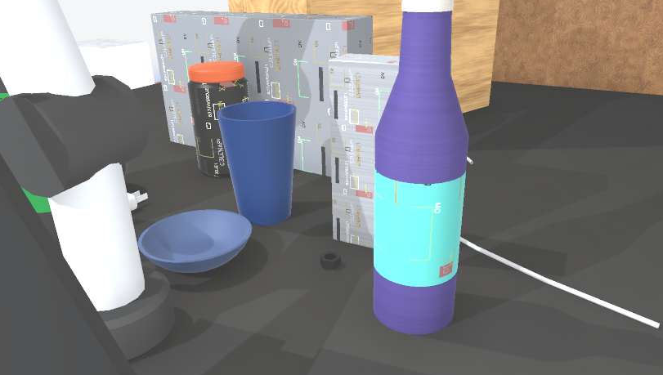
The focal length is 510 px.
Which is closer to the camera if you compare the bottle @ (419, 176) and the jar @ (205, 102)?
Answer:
bottle
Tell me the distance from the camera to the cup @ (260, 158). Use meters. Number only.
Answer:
0.481
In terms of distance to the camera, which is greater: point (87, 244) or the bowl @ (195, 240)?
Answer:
bowl @ (195, 240)
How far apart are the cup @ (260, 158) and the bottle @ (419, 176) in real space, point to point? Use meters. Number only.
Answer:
0.209
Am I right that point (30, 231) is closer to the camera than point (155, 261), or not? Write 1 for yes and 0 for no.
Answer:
1
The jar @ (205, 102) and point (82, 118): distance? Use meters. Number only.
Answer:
0.325
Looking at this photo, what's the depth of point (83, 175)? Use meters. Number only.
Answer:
0.291
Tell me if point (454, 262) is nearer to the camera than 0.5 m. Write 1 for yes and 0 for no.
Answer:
1
